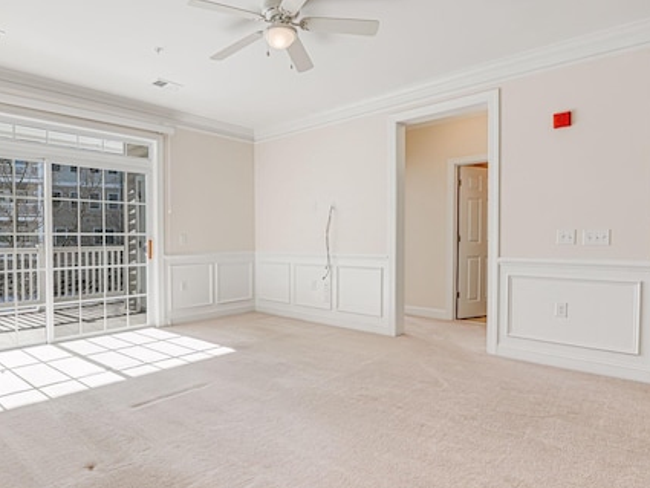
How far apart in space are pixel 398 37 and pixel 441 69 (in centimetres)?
94

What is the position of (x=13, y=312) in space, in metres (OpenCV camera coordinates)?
(-3.20, 0.71, 4.10)

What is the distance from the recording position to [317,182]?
574 centimetres

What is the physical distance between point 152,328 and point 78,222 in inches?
60.0

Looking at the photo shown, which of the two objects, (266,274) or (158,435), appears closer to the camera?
(158,435)

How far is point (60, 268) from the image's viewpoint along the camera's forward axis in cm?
432

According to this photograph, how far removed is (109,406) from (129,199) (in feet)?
9.65

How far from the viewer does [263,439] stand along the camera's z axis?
2383mm

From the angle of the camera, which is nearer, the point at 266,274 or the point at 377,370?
the point at 377,370

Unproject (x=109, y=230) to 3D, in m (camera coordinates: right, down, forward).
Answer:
(-2.49, -0.16, 4.76)

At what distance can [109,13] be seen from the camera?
2.91 m

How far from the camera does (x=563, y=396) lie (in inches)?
129

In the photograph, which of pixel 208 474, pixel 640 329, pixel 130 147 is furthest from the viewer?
pixel 130 147

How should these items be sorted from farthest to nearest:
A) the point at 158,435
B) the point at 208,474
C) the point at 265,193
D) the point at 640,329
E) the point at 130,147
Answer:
the point at 265,193
the point at 130,147
the point at 640,329
the point at 158,435
the point at 208,474

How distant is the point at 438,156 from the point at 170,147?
363 centimetres

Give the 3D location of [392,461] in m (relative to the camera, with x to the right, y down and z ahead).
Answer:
(0.32, 1.08, 2.23)

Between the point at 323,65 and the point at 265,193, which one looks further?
the point at 265,193

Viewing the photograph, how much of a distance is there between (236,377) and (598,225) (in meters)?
3.15

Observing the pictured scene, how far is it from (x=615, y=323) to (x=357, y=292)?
2.46 meters

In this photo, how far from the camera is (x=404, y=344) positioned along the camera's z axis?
15.4ft

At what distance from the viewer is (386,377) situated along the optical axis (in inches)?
141

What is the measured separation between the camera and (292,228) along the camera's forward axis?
19.8 feet

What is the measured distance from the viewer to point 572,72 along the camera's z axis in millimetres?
3958
